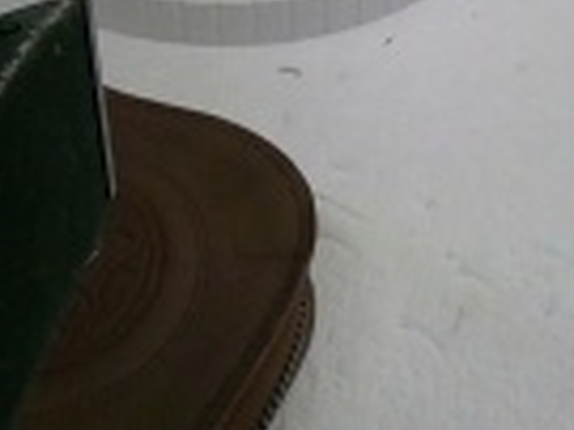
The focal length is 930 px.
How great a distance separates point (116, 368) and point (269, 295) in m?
0.03

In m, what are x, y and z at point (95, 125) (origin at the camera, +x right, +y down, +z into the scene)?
(-0.023, -0.011, 0.112)

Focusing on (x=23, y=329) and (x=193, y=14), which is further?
(x=193, y=14)

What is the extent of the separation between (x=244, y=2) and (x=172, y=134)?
66 mm

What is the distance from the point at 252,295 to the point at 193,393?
2.1 centimetres

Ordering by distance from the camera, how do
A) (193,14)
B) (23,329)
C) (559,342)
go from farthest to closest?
(193,14), (559,342), (23,329)

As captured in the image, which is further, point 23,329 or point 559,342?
point 559,342

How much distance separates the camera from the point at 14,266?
0.293ft

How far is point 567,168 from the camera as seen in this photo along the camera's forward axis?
225 millimetres

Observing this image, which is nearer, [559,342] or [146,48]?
[559,342]

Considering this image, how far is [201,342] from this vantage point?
0.17m

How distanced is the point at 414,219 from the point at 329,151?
29mm

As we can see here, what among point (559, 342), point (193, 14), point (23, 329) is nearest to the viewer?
point (23, 329)

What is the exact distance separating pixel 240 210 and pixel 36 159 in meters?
0.09

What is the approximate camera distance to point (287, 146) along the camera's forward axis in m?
0.23

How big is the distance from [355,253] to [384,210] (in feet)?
0.05

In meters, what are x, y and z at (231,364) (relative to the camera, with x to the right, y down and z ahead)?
(-0.009, 0.025, 0.163)

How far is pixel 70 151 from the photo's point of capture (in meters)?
0.10

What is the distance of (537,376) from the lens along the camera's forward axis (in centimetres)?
18.9

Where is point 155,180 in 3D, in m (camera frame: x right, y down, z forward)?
(-0.026, -0.007, 0.189)

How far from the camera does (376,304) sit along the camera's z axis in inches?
7.93

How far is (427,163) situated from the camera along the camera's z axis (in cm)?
22.6

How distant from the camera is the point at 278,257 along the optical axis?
0.577 ft
